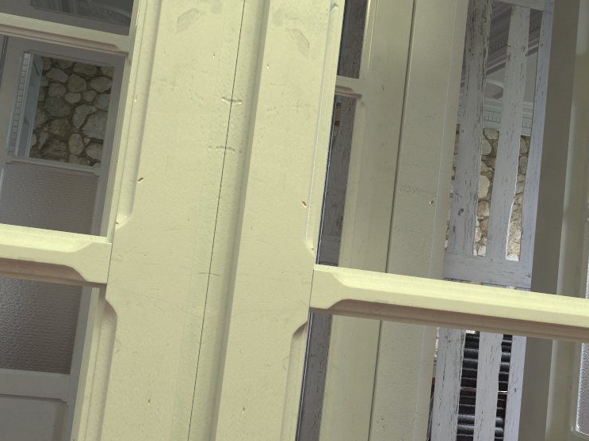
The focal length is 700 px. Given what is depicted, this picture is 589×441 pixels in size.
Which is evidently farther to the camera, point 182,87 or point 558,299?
point 558,299

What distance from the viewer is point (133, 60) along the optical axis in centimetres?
57

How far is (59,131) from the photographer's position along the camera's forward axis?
281 centimetres

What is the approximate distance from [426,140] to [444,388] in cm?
194

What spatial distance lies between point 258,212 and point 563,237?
8.52ft

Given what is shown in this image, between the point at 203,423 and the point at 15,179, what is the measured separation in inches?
95.9

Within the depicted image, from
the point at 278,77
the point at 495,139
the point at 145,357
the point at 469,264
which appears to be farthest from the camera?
the point at 495,139

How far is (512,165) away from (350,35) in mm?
980

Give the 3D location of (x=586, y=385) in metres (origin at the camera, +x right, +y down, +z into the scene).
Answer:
(1.13, 0.64, 2.81)

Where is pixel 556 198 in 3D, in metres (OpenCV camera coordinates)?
(1.09, -0.09, 2.98)

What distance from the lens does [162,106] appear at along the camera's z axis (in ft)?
1.84

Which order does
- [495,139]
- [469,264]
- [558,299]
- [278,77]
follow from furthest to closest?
[495,139], [469,264], [558,299], [278,77]

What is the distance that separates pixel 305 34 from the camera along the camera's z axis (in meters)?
0.60

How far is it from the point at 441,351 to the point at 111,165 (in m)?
2.21

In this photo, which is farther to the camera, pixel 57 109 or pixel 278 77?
pixel 57 109

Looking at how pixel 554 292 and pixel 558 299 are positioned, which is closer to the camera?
pixel 558 299

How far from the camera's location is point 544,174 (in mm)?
3084

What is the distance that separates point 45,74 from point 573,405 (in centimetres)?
250

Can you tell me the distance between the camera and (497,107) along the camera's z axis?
6.51 metres

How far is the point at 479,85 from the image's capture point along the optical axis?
3340 mm

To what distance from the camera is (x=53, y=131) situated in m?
2.81

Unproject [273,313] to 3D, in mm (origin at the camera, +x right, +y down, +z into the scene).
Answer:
(-18, 76, 577)

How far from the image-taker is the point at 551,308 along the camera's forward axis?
650 mm
